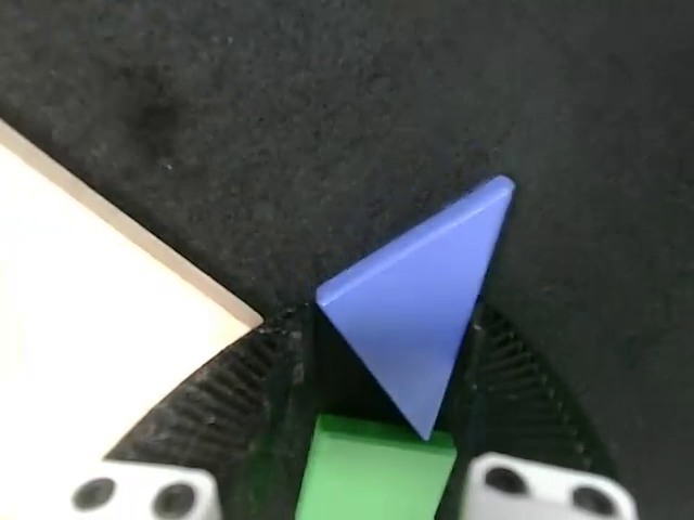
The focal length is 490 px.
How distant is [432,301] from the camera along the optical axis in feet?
0.374

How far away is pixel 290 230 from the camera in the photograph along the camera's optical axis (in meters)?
0.110

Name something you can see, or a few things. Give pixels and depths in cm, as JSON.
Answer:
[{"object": "blue-violet triangle", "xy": [418, 304], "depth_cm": 11.4}]

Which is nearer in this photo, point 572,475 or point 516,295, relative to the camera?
point 572,475

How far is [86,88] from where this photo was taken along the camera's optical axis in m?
0.097

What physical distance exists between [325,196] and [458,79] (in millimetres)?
36

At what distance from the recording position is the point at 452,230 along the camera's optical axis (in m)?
0.109

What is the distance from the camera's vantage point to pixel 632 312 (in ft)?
0.405

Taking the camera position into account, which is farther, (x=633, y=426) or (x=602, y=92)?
(x=633, y=426)

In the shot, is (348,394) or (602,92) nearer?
(602,92)

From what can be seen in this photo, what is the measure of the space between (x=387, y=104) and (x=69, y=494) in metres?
0.088

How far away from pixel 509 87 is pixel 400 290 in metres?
0.049

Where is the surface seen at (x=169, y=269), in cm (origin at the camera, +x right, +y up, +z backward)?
(-3.8, -0.4, -11.1)

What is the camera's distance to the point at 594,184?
0.361ft

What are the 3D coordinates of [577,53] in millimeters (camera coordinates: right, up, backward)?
(48, 40, -100)

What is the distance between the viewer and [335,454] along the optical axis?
124 mm

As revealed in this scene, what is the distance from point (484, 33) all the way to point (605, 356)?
86 mm

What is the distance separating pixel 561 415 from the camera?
90mm
